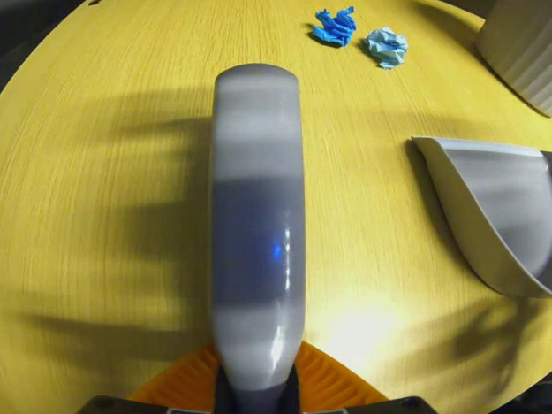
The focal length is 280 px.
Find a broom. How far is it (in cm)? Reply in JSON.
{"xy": [257, 217], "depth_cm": 10.4}
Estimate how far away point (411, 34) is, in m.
0.244
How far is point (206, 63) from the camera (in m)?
0.207
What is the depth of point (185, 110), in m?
0.190
